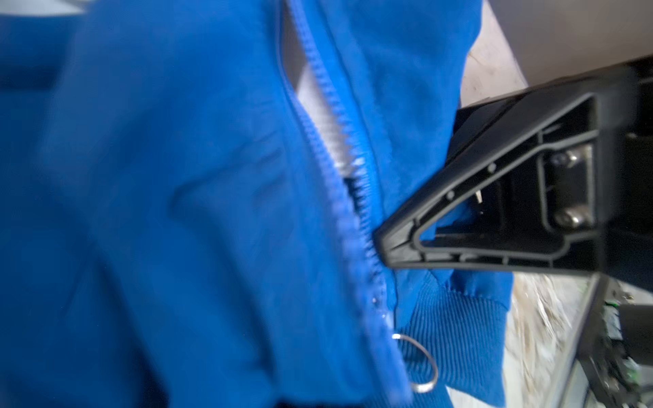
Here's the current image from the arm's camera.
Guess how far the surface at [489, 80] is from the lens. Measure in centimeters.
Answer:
Around 31.6 cm.
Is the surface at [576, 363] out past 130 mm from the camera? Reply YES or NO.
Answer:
YES.
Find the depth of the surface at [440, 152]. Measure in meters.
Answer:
Around 0.089 m.
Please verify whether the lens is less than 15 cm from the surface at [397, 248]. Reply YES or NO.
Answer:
YES.
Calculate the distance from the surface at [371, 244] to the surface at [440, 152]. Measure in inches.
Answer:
Around 1.7 in.
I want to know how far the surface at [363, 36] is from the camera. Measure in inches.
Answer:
Around 3.4 in.
